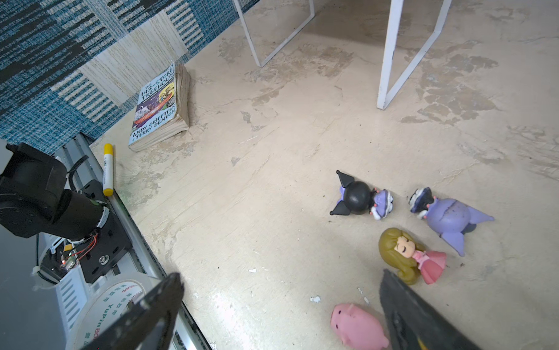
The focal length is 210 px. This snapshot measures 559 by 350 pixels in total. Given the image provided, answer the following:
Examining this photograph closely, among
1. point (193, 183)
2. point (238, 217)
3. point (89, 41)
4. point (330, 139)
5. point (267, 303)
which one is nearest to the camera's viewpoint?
point (267, 303)

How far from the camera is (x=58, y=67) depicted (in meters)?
0.469

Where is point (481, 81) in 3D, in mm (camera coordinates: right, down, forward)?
(297, -129, 299)

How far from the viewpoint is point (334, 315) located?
0.670ft

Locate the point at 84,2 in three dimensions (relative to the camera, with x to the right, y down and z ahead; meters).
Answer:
(-0.427, -0.356, 0.450)

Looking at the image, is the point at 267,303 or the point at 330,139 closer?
the point at 267,303

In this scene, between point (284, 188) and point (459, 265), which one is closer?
point (459, 265)

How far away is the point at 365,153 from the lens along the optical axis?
29.6cm

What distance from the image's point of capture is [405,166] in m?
0.271

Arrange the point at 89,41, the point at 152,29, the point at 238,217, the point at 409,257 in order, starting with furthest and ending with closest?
the point at 152,29 > the point at 89,41 > the point at 238,217 > the point at 409,257

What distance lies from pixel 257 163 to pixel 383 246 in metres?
0.209

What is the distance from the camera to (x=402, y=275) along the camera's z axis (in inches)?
7.70

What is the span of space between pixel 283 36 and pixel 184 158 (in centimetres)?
36.4

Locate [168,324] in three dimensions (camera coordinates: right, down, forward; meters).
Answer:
(-0.045, 0.057, 0.087)

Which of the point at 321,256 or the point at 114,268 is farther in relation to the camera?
the point at 114,268

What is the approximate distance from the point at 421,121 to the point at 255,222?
0.891 ft

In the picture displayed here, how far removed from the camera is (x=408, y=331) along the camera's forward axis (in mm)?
81

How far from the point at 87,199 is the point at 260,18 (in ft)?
1.900

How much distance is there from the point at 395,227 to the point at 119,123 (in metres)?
0.622

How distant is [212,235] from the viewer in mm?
300

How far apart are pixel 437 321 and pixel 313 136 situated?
28.6cm

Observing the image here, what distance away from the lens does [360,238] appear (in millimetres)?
245

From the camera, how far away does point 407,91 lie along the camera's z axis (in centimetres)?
32.7
